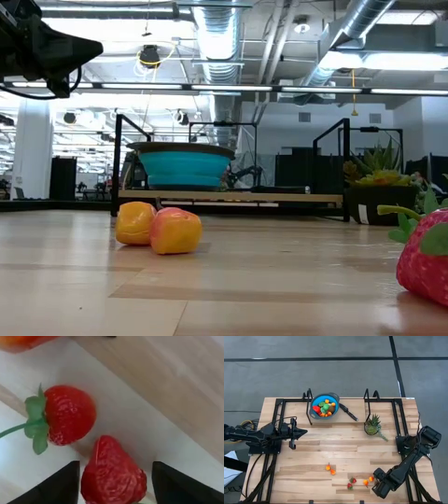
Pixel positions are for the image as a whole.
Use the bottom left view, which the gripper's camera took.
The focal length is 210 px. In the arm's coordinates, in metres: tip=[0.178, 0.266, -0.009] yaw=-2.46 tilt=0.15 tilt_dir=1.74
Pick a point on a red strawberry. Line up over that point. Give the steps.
Red strawberry: pixel (112, 474)
Going straight down, the gripper lands at: (117, 469)
Offset right in the image ≈ -0.003 m
Offset up in the image ≈ 0.011 m, ignoring height (the point only appears below the landing spot because of the viewpoint)
Image right, in the arm's axes = (cos(yaw), sin(yaw)) = (cos(-2.46), sin(-2.46)) = (-0.777, -0.630)
Image up, in the arm's axes = (-sin(yaw), cos(yaw)) = (0.630, -0.777)
Move = offset right * image right + offset up * image up = -0.003 * (-0.777, -0.630) + 0.011 * (0.630, -0.777) = (0.009, -0.007) m
Goal = tip + move = (0.178, 0.266) + (0.009, -0.007) = (0.187, 0.259) m
Distance to move = sqrt(0.009^2 + (-0.007)^2) = 0.011 m
Lined up before moving (within 0.02 m)? 0.011 < 0.02, so yes
